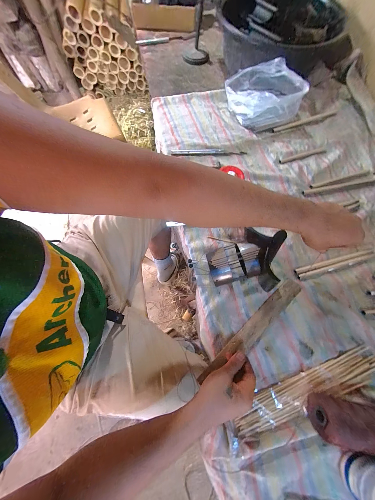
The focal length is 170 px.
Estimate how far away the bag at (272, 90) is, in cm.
54.3
